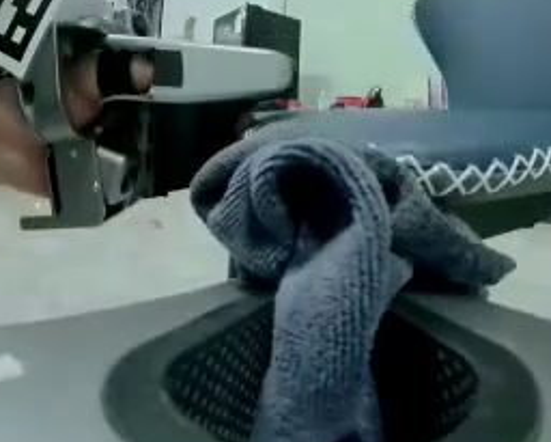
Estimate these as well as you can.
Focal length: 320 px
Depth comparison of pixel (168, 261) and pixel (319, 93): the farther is pixel (319, 93).
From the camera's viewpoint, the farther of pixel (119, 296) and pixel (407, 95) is pixel (407, 95).
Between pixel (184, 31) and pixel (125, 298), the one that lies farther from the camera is pixel (184, 31).
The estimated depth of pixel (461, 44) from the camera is 411 mm.
